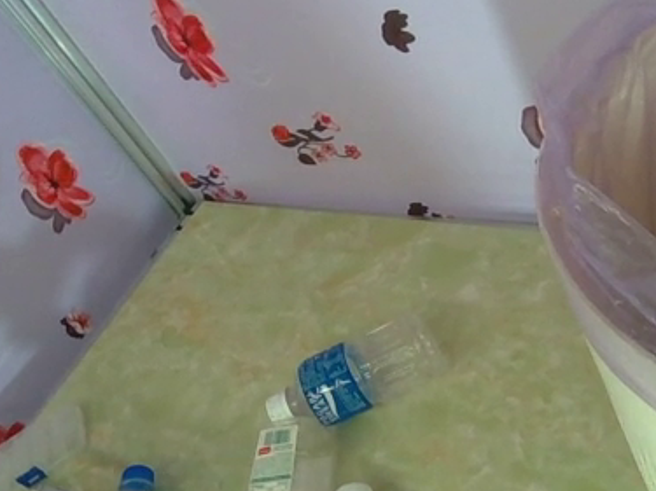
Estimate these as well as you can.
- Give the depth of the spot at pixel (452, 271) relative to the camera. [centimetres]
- About 68.4 centimetres.
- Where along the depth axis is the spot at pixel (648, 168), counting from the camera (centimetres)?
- Its depth is about 36.5 centimetres.
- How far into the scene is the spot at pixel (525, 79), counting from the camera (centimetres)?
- About 57.4 centimetres from the camera.
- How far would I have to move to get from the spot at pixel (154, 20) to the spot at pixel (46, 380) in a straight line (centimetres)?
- My estimate is 48.0 centimetres.
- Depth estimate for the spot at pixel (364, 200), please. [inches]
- 32.2 inches, roughly.
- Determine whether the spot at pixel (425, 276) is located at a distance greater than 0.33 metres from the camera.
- yes
